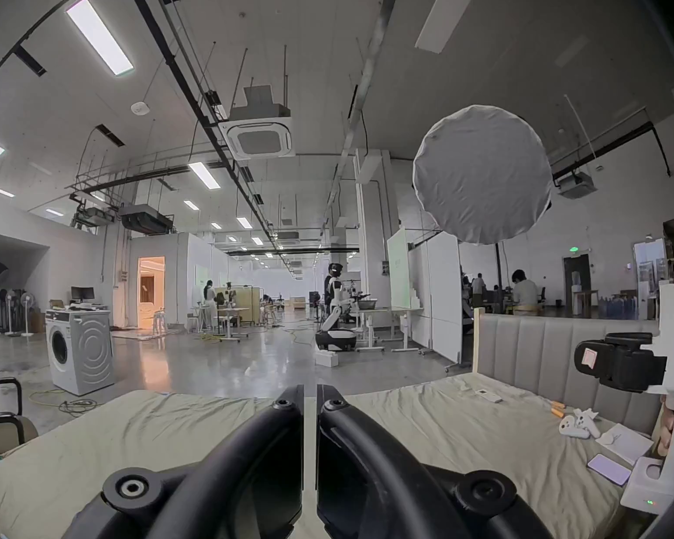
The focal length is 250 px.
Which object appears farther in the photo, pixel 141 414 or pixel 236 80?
pixel 236 80

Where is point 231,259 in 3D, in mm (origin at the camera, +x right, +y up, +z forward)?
(-3315, 349, 7330)

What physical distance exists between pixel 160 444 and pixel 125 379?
103.79 inches

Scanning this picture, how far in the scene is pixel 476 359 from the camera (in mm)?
1272

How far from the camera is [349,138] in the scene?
496.2cm

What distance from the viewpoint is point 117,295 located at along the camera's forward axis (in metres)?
5.262

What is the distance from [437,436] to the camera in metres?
0.692

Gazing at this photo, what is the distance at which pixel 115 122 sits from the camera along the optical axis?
11.873 ft

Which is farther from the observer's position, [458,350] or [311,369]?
[311,369]

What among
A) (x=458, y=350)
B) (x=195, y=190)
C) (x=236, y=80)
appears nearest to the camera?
(x=458, y=350)

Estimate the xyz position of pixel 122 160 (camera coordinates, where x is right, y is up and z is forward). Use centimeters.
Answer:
(-617.1, 333.0, 496.1)

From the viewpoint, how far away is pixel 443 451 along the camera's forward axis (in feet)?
1.953

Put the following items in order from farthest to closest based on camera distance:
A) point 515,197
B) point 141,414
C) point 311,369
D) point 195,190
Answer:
point 195,190, point 311,369, point 515,197, point 141,414

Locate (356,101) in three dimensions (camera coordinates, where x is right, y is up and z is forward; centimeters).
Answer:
(40.7, 292.4, 369.9)

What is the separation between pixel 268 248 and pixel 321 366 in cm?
549.7

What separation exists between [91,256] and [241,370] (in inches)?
254.65

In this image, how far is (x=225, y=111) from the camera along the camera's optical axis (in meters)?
4.526

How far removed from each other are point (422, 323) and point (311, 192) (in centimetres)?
624.0

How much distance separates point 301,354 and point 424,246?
2.765m

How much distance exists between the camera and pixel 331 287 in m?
4.558

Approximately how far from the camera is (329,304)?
4542 millimetres

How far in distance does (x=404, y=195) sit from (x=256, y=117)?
5245 mm
